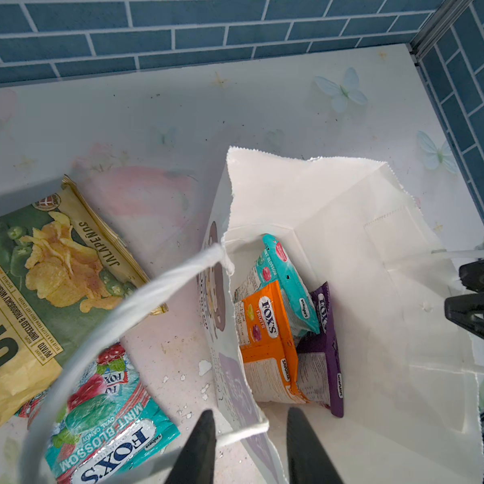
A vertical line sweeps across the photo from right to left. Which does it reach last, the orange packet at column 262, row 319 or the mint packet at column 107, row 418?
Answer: the mint packet
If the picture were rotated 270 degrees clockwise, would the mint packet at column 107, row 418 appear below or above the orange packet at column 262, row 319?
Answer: below
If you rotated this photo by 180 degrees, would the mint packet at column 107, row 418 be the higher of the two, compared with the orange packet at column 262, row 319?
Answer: yes
